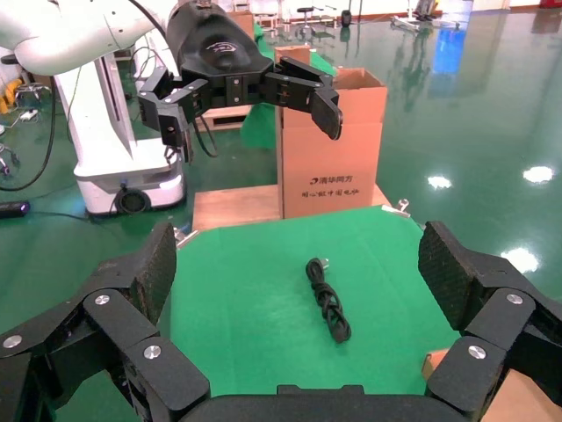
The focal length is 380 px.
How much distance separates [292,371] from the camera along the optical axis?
619 mm

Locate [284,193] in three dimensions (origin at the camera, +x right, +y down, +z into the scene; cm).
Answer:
(1.3, -7.5, 168.5)

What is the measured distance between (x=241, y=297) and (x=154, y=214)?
5.288 feet

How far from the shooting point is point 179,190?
2264mm

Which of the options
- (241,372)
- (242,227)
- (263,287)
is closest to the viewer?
(241,372)

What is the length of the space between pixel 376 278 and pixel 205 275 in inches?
14.18

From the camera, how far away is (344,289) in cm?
76.7

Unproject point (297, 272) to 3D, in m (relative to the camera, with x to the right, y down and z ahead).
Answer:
(0.034, 0.132, 0.816)

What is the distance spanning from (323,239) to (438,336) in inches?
13.21

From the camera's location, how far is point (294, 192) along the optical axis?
5.532 feet

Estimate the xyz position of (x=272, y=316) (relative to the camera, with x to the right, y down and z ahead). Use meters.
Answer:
(-0.016, 0.197, 0.717)

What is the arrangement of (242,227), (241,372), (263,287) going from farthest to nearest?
(242,227) → (263,287) → (241,372)

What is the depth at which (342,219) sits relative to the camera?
0.979 m

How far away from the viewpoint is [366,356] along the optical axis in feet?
2.095

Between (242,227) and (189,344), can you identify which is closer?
(189,344)

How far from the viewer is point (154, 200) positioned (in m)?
2.242

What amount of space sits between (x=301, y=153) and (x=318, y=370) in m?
1.082

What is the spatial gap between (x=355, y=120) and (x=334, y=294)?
95.6 centimetres

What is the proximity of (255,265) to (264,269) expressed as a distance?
24mm

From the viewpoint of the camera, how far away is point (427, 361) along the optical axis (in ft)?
1.919

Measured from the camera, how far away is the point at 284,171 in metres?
1.619

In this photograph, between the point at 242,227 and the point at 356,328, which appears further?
the point at 242,227
